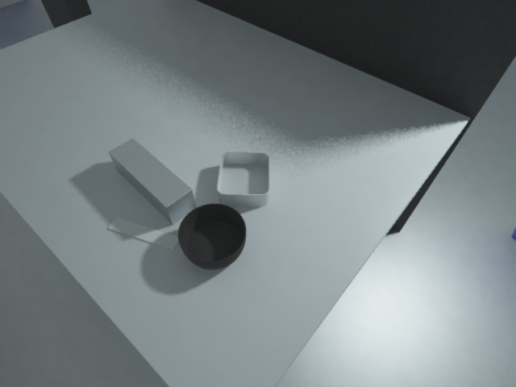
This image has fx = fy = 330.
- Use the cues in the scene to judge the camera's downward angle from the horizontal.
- 52 deg
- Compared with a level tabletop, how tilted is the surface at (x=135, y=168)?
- 0 deg
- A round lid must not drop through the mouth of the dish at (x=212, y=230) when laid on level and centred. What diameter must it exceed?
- 5 inches
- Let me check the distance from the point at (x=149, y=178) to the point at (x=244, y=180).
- 9 inches
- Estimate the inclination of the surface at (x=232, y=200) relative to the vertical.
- 0 deg
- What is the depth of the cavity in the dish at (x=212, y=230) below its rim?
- 2 inches
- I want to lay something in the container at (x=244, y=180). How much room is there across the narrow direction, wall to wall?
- 5 inches
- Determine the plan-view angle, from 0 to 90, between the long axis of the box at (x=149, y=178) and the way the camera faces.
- 46 deg
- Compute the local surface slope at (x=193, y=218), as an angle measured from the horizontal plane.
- 83 deg
